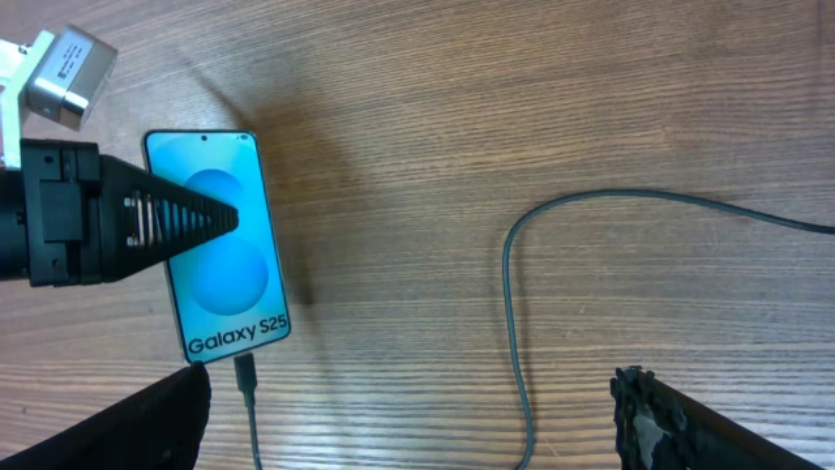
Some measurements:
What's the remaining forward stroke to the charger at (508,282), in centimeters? Roughly 16.9 cm ahead of the tips.
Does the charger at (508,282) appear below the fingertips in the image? No.
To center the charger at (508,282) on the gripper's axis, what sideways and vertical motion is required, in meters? The gripper should go 0.061 m to the right and 0.073 m down.
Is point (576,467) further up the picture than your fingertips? No.
